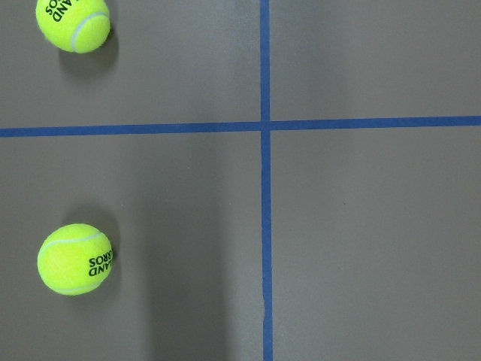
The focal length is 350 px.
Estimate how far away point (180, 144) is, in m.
0.379
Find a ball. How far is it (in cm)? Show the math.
Location: (76, 256)
Edges: (75, 224), (75, 294)
Span in the image = 294 − 224 = 70 px
Actual span ≈ 6.6 cm
Distance = focal length × actual span ÷ span in the image = 350 × 6.6 ÷ 70 = 33.0 cm
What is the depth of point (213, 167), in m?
0.376
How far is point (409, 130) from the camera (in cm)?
36.4
